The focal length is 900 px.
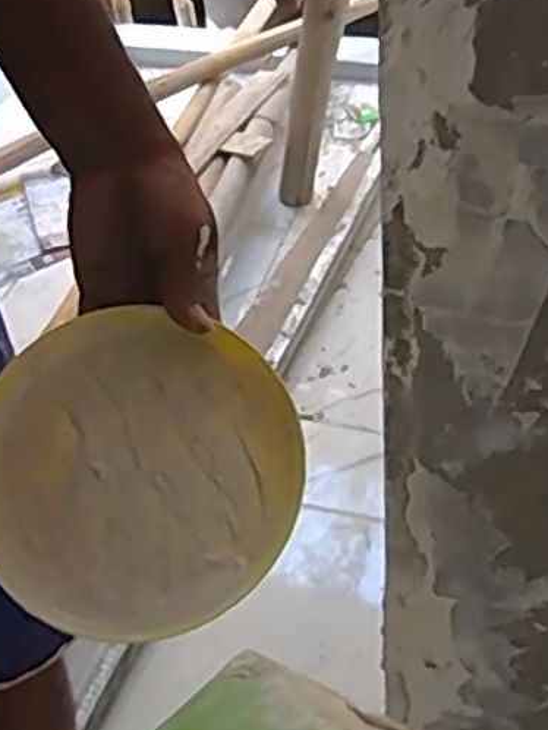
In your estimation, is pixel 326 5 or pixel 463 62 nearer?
pixel 463 62

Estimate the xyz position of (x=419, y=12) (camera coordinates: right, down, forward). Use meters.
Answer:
(0.036, -0.087, 0.217)

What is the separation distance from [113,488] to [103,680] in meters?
0.75

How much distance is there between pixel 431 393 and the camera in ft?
1.03

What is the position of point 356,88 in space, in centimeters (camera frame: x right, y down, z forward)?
(19.7, -65.8, 209.9)

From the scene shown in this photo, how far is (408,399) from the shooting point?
1.045ft

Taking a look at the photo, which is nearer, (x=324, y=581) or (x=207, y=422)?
(x=207, y=422)

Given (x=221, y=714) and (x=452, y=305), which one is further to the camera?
(x=221, y=714)

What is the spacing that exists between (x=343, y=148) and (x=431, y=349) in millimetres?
1764

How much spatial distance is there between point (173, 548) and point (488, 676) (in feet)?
0.57

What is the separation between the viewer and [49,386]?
0.52m

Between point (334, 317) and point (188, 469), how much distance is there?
120.4 cm

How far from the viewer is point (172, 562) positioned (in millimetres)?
498

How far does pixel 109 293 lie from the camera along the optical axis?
0.54 m

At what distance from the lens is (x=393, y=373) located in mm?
310

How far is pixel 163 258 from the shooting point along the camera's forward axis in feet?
1.70

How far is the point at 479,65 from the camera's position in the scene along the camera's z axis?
0.733 feet

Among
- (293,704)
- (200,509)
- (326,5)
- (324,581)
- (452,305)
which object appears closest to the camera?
(452,305)

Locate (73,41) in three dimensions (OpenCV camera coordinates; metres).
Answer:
(-0.108, -0.174, 0.477)

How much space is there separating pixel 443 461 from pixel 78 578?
233 millimetres

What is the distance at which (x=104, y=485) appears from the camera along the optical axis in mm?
507

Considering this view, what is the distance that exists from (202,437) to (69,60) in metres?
0.22

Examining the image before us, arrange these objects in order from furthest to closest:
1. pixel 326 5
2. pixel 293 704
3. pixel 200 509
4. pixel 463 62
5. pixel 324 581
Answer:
pixel 326 5 > pixel 324 581 > pixel 200 509 > pixel 293 704 > pixel 463 62
